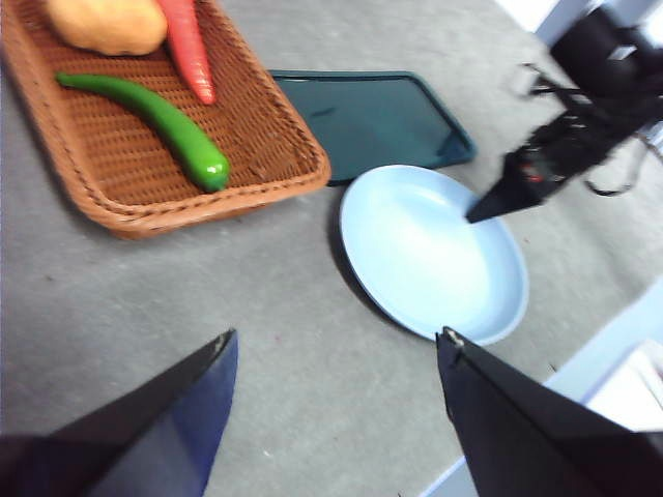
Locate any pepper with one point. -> (150, 114)
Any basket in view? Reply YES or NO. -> YES
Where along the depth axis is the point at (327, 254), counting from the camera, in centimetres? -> 42
